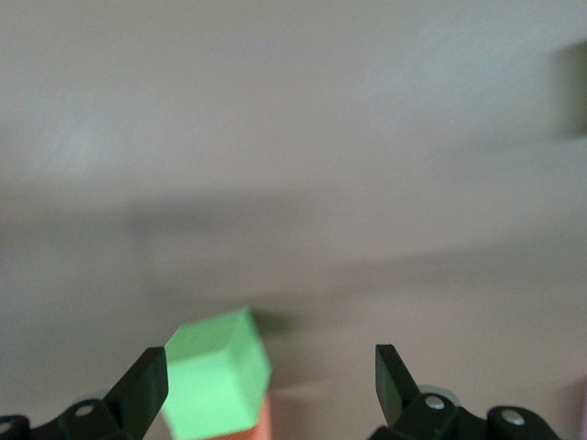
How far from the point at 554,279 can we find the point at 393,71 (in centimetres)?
18.8

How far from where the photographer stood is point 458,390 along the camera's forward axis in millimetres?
280

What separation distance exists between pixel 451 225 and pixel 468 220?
0.012m

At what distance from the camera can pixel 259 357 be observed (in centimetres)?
27.3

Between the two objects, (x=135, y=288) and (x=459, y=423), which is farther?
(x=135, y=288)

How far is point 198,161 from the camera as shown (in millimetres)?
259

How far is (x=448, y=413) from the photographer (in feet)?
0.326

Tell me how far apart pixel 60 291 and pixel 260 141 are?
0.687 ft

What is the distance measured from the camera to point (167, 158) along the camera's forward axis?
0.854 feet

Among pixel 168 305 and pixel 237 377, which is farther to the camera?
pixel 168 305

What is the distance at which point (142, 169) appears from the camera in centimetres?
26.3

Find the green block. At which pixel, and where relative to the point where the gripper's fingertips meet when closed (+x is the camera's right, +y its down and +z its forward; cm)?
[217,374], offset (-3.7, 3.4, 5.3)

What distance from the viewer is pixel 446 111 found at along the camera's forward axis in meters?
0.237

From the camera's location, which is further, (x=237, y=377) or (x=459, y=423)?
(x=237, y=377)

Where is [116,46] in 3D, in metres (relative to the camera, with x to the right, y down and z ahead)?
(-0.125, -0.122, 0.245)

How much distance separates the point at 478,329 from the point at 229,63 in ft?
0.874

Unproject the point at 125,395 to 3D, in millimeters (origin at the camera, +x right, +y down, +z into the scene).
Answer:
(-55, 56, 113)

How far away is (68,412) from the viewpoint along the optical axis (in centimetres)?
10.2
